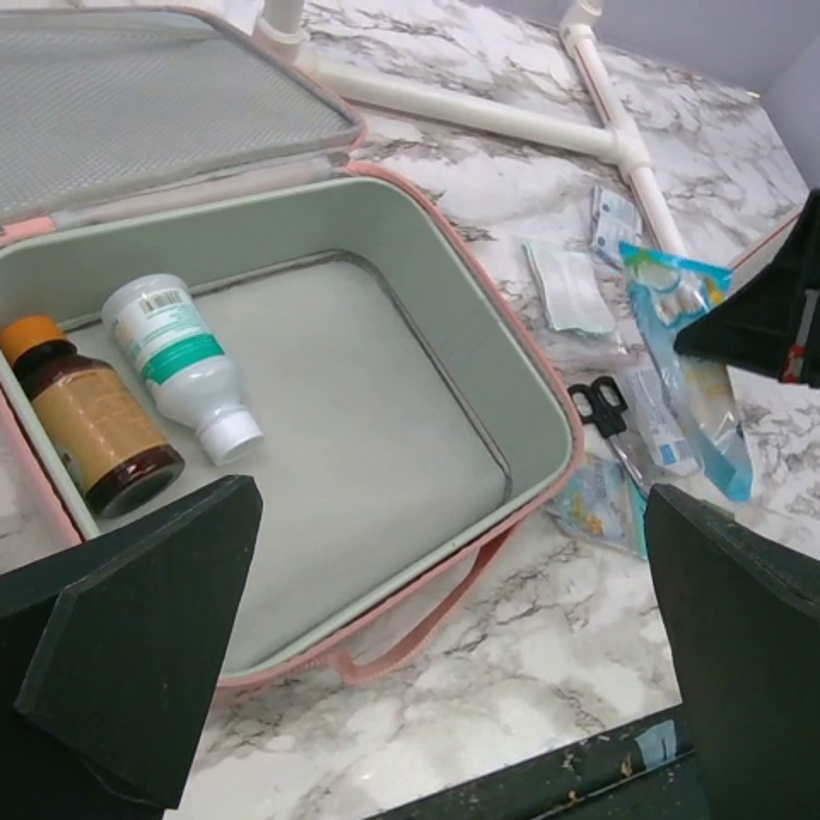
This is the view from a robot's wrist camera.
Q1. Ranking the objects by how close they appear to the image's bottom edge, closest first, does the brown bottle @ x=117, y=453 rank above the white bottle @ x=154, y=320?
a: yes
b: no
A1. a: yes

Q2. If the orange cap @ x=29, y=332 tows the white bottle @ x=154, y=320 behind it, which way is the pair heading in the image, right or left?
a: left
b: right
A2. a: left

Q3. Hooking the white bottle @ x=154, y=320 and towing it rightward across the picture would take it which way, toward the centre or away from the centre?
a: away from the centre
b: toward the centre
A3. b: toward the centre

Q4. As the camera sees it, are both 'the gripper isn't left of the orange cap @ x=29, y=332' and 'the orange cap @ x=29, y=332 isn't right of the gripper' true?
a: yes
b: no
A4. a: yes

